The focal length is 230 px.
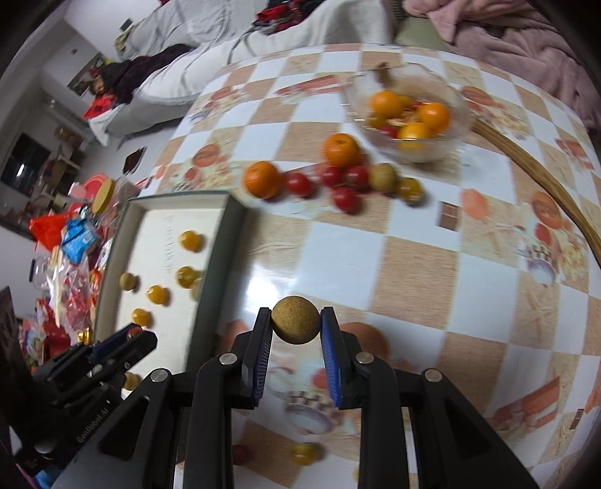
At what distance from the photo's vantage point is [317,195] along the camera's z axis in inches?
8.29

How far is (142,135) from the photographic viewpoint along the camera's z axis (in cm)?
170.6

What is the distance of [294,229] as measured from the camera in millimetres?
208

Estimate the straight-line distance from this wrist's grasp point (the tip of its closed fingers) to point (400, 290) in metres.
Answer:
0.087

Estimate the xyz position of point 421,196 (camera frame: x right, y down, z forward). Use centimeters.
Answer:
(11.1, -5.3, 17.7)

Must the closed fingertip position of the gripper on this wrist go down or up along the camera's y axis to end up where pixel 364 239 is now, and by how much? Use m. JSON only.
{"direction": "up", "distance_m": 0.051}

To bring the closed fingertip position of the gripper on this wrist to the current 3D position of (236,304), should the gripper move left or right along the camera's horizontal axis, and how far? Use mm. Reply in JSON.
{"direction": "left", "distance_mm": 55}

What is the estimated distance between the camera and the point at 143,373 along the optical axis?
21.7cm

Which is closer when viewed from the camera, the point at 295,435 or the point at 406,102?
the point at 295,435

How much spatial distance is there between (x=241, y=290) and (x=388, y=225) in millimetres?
142

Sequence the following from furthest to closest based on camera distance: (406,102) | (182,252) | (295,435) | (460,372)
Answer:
(182,252), (406,102), (295,435), (460,372)

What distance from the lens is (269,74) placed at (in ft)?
1.011

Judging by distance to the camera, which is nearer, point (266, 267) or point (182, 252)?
point (266, 267)

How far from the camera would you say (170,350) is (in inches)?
8.34

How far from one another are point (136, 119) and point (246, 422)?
6.766 ft

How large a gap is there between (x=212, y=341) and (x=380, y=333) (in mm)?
152

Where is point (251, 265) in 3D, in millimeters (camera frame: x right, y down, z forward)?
(-40, 8, 212)

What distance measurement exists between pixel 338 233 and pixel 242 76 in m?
0.381

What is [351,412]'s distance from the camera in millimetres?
147

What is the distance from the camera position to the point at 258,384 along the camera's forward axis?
68mm

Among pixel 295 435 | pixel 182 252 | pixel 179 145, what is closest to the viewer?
pixel 295 435

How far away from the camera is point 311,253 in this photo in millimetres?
196

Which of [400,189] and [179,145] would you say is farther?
[179,145]

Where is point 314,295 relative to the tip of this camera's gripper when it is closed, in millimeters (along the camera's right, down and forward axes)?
(15, -5, 56)

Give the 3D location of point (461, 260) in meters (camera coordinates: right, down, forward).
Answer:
(0.134, 0.003, 0.151)

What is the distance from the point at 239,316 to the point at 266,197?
0.115 metres

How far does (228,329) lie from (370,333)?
0.414ft
